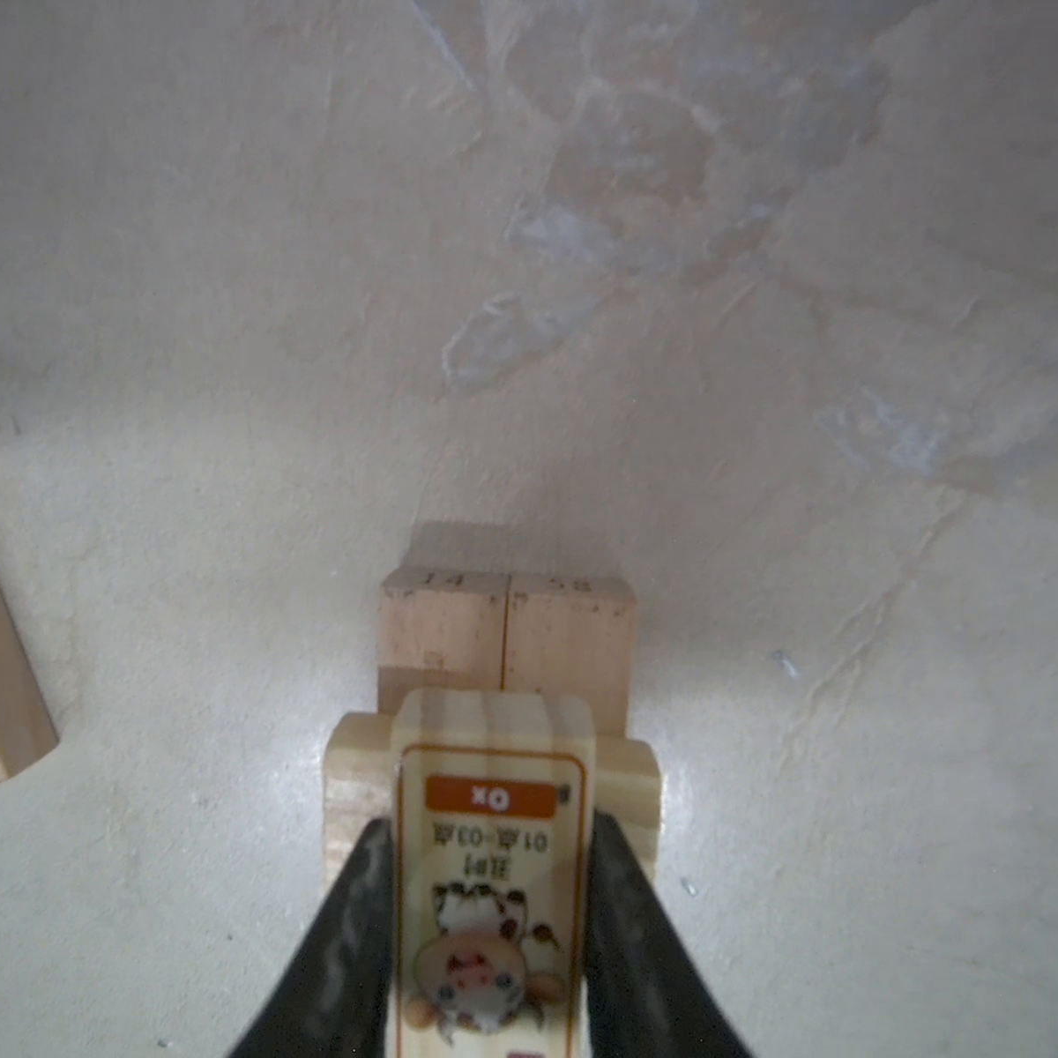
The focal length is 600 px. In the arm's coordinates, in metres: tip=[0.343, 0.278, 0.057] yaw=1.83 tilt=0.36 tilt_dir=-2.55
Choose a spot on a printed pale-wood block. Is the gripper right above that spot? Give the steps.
Printed pale-wood block: pixel (490, 756)
Going straight down, the gripper lands at: (482, 861)
Error right in the image ≈ 0.002 m
Error up in the image ≈ 0.019 m
Image right, in the arm's axes = (cos(yaw), sin(yaw)) = (cos(1.83), sin(1.83)) = (-0.256, 0.967)
Image up, in the arm's axes = (-sin(yaw), cos(yaw)) = (-0.967, -0.256)
Move = error right * image right + error up * image up = 0.002 * (-0.256, 0.967) + 0.019 * (-0.967, -0.256) = (-0.019, -0.003) m
Target = tip + move = (0.343, 0.278) + (-0.019, -0.003) = (0.324, 0.275) m
Length of the move = sqrt((-0.019)^2 + (-0.003)^2) = 0.019 m
Lined up (within 0.02 m)? 0.019 < 0.02, so yes
